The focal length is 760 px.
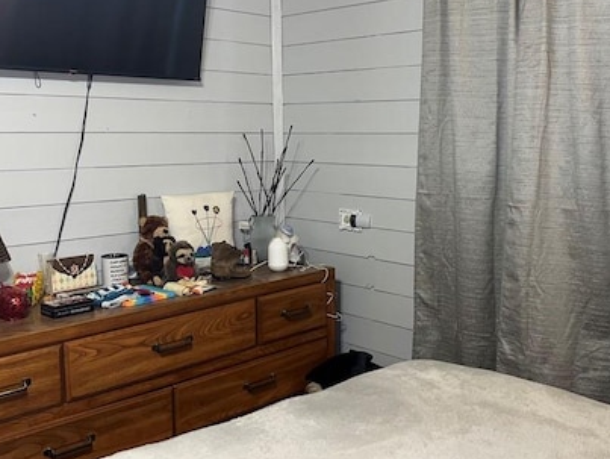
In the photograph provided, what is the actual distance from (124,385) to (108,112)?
1.08 m

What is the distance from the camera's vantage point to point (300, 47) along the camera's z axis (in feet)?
11.4

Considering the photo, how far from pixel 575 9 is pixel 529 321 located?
1.05 metres

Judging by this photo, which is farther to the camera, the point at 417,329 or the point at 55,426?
the point at 417,329

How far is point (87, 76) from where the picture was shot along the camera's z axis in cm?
288

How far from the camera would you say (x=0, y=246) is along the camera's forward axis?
254 cm

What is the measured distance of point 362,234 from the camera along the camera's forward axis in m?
3.32

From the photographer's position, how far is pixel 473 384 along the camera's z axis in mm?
2019

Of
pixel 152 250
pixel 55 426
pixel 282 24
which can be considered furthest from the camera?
pixel 282 24

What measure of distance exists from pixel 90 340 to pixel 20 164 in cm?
74

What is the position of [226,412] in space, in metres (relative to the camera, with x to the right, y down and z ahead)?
(-0.29, 0.68, 2.84)

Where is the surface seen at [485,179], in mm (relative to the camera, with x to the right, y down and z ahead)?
(650, -181, 2717)

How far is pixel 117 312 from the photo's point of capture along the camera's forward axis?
8.18 feet

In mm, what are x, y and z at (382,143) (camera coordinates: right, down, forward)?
(327, -366, 3185)

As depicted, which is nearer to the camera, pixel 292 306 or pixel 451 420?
pixel 451 420

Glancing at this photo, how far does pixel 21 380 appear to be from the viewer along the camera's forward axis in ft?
7.45

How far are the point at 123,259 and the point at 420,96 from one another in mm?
1311

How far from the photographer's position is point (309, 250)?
357 cm

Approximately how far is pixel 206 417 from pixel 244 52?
163cm

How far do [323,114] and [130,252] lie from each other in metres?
1.05

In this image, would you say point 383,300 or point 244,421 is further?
point 383,300

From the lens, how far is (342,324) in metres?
3.47

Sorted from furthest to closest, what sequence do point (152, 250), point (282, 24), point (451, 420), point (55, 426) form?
point (282, 24)
point (152, 250)
point (55, 426)
point (451, 420)
